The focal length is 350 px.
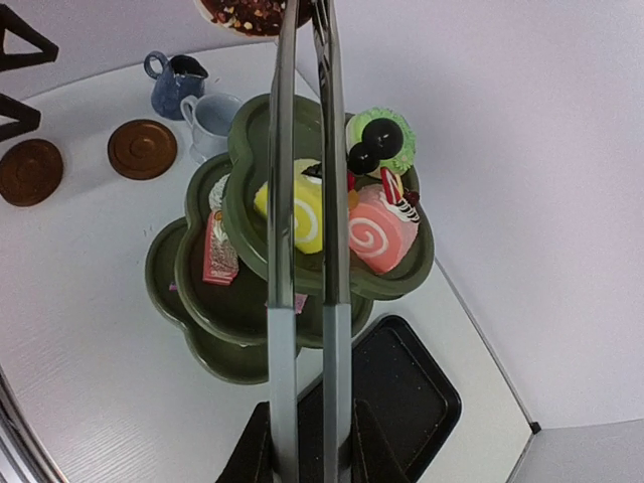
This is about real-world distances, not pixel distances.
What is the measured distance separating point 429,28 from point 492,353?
655 millimetres

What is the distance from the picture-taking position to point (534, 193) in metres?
0.48

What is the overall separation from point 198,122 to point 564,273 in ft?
2.12

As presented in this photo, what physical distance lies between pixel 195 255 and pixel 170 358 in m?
0.17

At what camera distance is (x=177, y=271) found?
0.982 feet

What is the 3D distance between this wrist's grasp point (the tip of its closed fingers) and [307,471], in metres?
0.41

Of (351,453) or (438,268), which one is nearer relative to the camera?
(351,453)

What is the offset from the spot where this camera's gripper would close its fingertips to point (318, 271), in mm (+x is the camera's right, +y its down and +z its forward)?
(3, -33, 134)

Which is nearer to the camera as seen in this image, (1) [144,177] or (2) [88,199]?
(2) [88,199]

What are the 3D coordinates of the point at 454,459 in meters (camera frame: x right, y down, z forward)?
(0.254, 0.396, 0.510)

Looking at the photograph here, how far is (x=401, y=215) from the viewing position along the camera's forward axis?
0.765 feet

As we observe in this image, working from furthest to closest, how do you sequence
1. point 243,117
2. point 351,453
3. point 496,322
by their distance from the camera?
1. point 496,322
2. point 243,117
3. point 351,453

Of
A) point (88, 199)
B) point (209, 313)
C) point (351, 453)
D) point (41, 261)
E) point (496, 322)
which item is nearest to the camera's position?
point (351, 453)

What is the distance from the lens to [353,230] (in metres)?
0.24

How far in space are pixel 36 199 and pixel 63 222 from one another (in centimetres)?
5.7

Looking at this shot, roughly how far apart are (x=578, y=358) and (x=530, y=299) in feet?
0.56

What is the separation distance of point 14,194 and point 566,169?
80.6cm

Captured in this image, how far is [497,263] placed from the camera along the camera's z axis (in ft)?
1.93

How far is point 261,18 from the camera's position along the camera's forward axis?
120 mm

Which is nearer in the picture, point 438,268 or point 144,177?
point 144,177

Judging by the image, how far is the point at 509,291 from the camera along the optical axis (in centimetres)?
59.0

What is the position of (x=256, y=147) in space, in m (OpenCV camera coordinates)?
(-0.044, -0.071, 0.252)

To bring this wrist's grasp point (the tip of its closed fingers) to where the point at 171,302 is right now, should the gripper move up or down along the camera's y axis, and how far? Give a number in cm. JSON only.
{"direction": "down", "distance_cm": 2.4}

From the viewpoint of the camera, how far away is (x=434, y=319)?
60.8 cm

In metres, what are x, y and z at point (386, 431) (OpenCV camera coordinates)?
(0.113, 0.296, 0.479)

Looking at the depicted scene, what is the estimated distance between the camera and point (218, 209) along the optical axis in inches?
12.48

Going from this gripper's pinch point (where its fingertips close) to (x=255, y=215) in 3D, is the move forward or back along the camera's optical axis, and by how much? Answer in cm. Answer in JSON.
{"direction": "forward", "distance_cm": 12.9}
